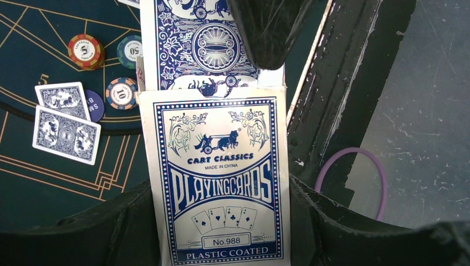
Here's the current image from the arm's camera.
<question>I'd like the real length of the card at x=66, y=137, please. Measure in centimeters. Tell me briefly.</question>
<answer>The longest measurement of the card at x=66, y=137 is around 8.8cm.</answer>
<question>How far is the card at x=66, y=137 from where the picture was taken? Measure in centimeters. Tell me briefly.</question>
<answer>Relative to the camera, the card at x=66, y=137 sits at a depth of 32.8cm.</answer>
